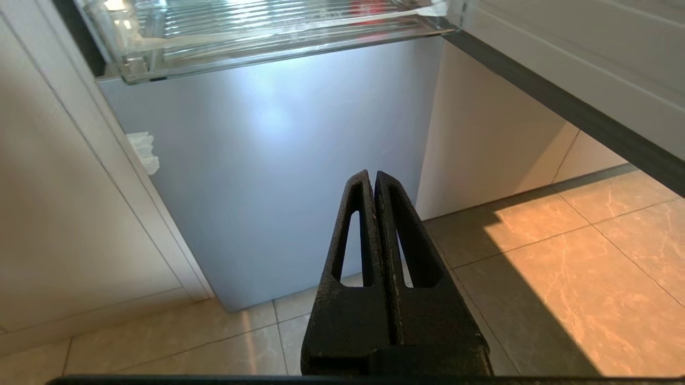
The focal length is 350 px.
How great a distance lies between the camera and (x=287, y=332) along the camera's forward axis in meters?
1.04

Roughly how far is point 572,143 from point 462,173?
428 mm

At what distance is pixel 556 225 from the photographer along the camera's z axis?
1287 mm

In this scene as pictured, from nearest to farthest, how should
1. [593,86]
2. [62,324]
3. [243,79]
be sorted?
[593,86] → [243,79] → [62,324]

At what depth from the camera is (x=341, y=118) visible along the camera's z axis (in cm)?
72.4

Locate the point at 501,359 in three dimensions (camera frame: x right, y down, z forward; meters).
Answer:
(0.432, 0.468, 0.960)

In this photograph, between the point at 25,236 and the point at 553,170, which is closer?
the point at 25,236

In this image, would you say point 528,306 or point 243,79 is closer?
point 243,79

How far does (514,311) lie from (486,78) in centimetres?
69.1

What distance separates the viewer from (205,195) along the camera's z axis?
74.5cm

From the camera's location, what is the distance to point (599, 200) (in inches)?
53.61

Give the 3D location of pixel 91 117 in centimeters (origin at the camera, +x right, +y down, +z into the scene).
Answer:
(-47.4, -13.6, 65.2)

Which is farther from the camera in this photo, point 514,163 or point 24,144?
point 514,163

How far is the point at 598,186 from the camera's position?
1.42 m

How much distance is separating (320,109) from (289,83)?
0.09m

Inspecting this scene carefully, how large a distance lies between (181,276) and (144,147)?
513 millimetres

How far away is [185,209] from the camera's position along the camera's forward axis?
754 millimetres

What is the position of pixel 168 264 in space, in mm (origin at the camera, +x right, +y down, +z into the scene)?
(-490, 207, 967)

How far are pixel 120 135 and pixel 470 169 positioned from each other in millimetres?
930

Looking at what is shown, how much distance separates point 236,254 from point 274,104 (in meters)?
0.43

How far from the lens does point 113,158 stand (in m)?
0.72

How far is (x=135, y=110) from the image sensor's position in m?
0.58

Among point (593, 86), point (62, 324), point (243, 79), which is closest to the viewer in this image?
point (593, 86)
